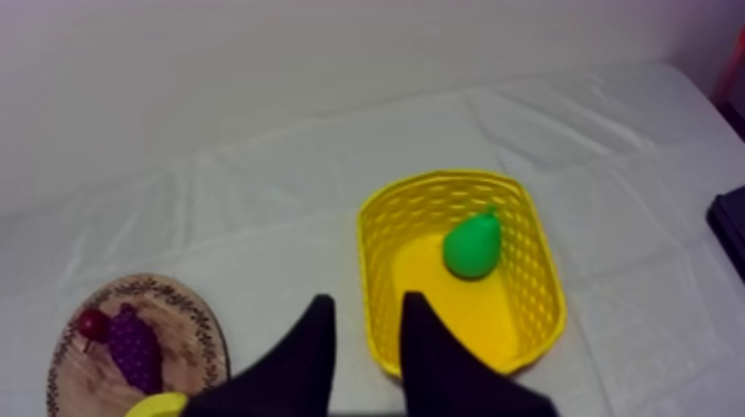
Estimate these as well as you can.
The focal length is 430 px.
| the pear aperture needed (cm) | 6 |
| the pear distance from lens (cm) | 45 |
